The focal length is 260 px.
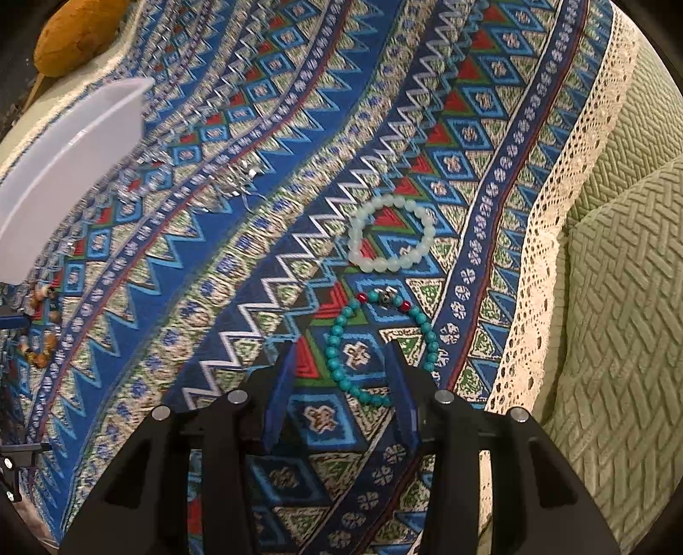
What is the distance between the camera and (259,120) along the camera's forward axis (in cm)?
21.3

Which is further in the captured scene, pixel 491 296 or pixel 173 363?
pixel 491 296

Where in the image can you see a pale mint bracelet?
(392,235)

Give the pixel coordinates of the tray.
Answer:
(64, 171)

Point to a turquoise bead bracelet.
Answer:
(330, 352)

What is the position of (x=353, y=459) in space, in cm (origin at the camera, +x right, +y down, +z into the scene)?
(0.7, 8.5, 10.7)

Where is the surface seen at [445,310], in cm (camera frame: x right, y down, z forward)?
(6.2, 1.6, 14.5)

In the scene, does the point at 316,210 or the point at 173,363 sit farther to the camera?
the point at 316,210

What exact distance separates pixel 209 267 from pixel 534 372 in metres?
0.218

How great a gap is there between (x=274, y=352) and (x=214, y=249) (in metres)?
0.075

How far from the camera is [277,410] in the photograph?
8.0 cm

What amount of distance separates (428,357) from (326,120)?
0.215 metres

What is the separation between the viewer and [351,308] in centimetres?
14.0

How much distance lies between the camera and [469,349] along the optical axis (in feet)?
0.445

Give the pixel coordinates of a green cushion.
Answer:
(620, 299)

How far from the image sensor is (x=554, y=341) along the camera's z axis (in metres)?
0.141

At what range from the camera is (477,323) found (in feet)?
0.471

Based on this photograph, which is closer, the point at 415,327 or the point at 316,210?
the point at 415,327

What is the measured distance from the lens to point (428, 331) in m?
0.137

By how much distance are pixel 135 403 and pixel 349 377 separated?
12.3 cm

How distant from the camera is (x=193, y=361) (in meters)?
0.119
